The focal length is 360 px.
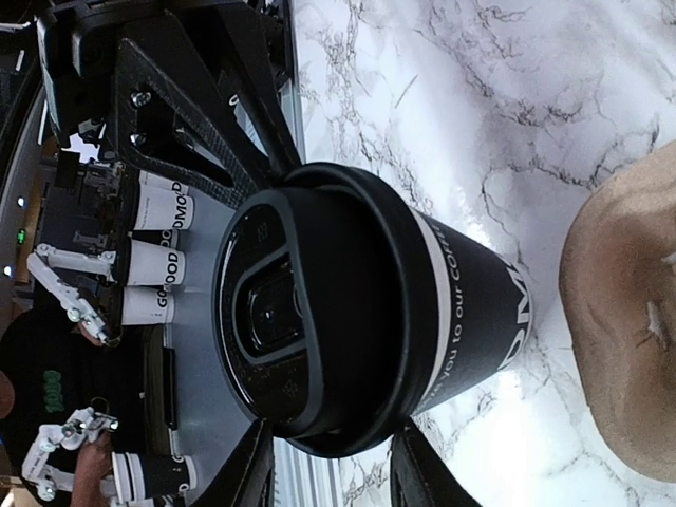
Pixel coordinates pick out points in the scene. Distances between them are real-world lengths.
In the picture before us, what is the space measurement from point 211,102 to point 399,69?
18.8 centimetres

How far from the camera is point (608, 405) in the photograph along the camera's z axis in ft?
0.281

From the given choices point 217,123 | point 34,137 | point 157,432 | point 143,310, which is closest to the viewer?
point 217,123

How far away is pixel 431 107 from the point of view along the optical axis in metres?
0.217

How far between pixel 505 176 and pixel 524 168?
0.039 feet

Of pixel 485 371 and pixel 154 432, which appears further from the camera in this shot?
pixel 154 432

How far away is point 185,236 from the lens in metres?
0.637

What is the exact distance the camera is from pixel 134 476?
0.424 metres

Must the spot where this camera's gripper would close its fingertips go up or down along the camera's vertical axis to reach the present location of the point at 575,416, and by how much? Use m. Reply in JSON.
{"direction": "down", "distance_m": 0.022}

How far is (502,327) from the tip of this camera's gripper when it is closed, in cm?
7.0

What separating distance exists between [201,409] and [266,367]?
468 mm

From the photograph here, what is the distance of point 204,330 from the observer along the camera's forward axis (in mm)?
498

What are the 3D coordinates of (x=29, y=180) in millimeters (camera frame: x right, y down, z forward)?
(-2894, -685, 2634)

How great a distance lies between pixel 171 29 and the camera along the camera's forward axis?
0.320ft

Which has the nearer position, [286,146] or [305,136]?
[286,146]

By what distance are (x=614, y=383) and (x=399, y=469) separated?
74mm

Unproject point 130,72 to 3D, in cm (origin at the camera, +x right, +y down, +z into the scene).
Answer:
(-6.6, -5.9, 9.8)

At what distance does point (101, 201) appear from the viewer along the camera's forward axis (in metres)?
2.827

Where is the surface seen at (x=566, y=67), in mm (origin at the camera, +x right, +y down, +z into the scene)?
(123, -95, 144)

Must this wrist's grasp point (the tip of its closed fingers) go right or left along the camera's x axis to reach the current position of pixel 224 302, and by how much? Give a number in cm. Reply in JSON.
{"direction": "left", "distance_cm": 3.6}

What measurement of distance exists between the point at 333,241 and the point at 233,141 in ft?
0.171

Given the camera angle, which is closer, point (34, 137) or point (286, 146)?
point (286, 146)

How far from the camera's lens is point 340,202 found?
0.090 m

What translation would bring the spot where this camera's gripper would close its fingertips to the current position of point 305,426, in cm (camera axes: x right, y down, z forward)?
(-0.7, -1.0, -1.4)

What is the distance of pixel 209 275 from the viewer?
502mm

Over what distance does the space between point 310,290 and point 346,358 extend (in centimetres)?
1.6

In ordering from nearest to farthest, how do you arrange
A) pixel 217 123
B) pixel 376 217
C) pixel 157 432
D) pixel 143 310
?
pixel 376 217
pixel 217 123
pixel 143 310
pixel 157 432
